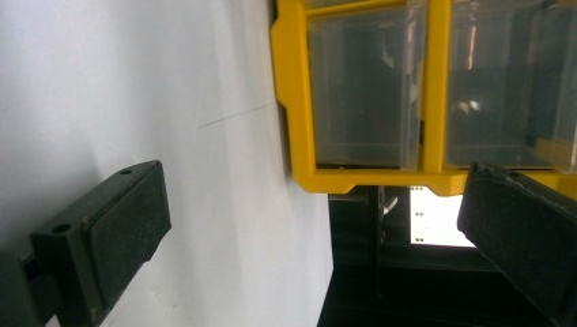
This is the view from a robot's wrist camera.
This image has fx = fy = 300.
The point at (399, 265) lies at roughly 1100 millimetres from the camera.
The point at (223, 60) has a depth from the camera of 158 millimetres.
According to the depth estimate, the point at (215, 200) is 152 millimetres from the camera.
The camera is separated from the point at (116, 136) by 96 millimetres.
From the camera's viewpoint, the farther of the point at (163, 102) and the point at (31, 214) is the point at (163, 102).
